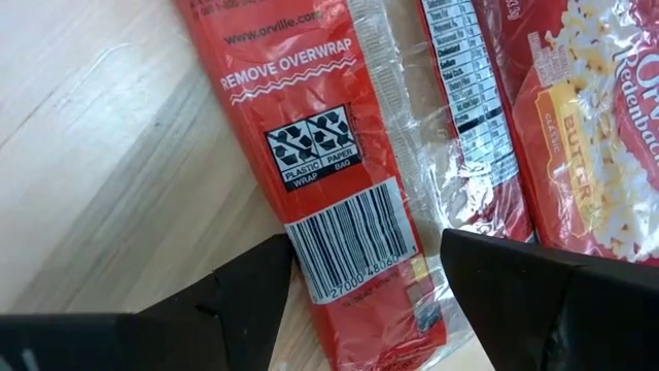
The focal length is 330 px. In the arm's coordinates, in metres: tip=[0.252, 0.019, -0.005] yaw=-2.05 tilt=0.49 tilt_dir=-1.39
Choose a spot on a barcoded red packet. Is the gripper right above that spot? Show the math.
Barcoded red packet: at (330, 196)
Going straight down, the gripper lands at: (363, 246)
Gap right in the image ≈ -0.015 m
Gap up in the image ≈ 0.017 m
Image right, in the arm's axes = (cos(yaw), sin(yaw)) = (cos(-2.05), sin(-2.05)) = (-0.461, -0.887)
Image up, in the arm's axes = (-sin(yaw), cos(yaw)) = (0.887, -0.461)
Move = gap right × image right + gap up × image up = -0.015 × (-0.461, -0.887) + 0.017 × (0.887, -0.461) = (0.022, 0.005) m
Target = tip + move = (0.252, 0.019) + (0.022, 0.005) = (0.274, 0.024) m
Length of the move = √(0.022² + 0.005²) = 0.023 m
Lined up (within 0.02 m)? 0.023 ≥ 0.02, so no
